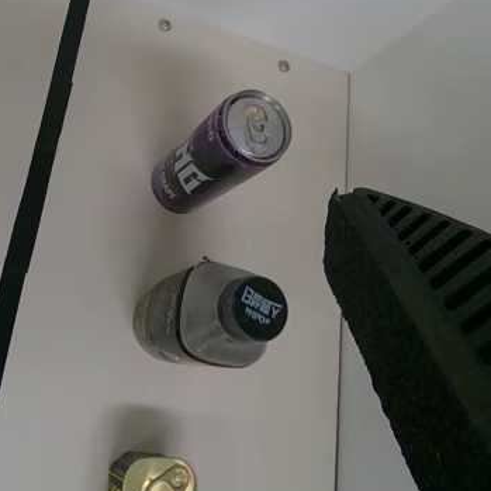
Input: Verify: width of the can near (242, 137) > 4 inches?
Output: No
Input: What's the depth of the can near (242, 137) in this frame? Tell me briefly.
Output: About 15.0 inches from the camera.
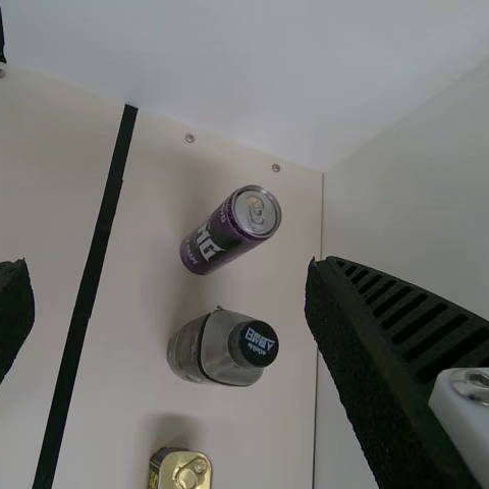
Input: Verify: width of the purple can > 4 inches?
Output: No
Input: What's the depth of the purple can in this frame? Tell me briefly.
Output: About 15.0 inches from the camera.
